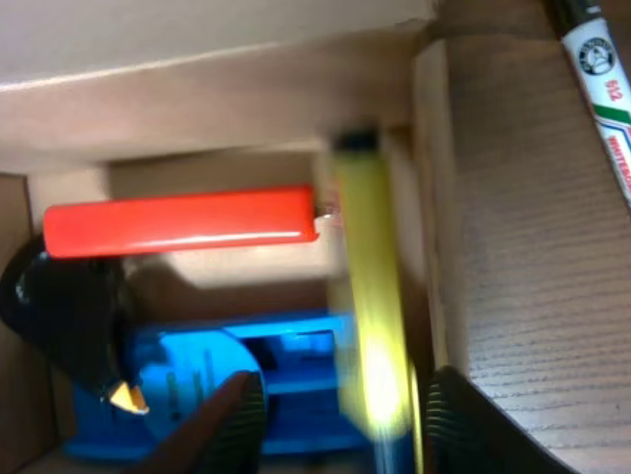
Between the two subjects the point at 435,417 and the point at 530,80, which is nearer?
the point at 435,417

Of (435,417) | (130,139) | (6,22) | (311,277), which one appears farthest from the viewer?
(311,277)

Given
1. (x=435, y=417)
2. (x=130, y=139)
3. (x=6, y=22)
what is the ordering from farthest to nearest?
1. (x=130, y=139)
2. (x=6, y=22)
3. (x=435, y=417)

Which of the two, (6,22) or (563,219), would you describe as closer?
(6,22)

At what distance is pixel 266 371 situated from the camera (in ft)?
0.599

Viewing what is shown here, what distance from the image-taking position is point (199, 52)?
0.332 feet

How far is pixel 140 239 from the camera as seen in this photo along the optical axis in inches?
7.06

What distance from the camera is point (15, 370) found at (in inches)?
8.34

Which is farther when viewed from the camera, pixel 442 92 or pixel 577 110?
pixel 577 110

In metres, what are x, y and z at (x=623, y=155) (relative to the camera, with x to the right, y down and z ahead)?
(0.112, -0.030, 0.160)

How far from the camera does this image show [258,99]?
0.134m

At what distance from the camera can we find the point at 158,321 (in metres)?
0.219

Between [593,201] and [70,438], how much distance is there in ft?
0.821

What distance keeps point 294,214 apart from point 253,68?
0.070 meters

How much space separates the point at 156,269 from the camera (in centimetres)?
21.8

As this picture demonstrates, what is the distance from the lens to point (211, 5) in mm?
110

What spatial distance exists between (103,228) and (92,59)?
0.270 feet

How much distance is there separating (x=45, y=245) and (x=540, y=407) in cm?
20.6

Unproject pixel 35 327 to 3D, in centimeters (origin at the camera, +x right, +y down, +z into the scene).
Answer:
(-11.3, 3.6, 19.4)

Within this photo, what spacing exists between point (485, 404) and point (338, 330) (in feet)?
0.340

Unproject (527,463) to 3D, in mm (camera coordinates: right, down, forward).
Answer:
(28, 29, 59)

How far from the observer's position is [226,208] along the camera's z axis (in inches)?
6.87
